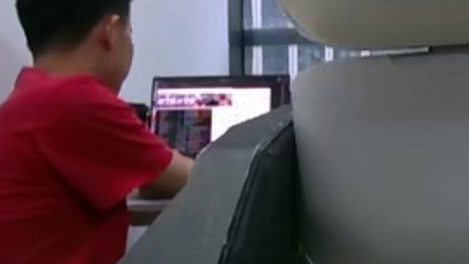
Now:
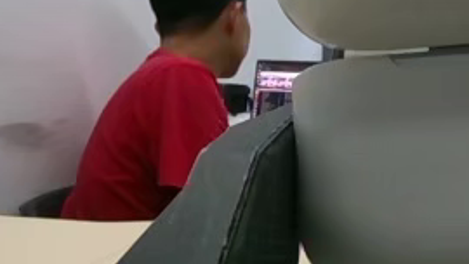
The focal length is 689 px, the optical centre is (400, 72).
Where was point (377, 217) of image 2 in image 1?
moved
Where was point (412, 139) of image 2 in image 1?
moved
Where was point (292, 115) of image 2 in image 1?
on the gripper
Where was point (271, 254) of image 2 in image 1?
on the gripper
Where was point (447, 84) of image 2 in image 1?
moved
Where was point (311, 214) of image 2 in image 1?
on the gripper
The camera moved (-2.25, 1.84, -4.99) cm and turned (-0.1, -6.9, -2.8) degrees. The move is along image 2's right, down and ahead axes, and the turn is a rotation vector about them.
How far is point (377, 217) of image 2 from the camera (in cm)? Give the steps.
Same point in image 1: it moved, so can't triangulate
Depth ≈ 8.5 cm
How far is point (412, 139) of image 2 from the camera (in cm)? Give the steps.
Same point in image 1: it moved, so can't triangulate
Depth ≈ 8.7 cm
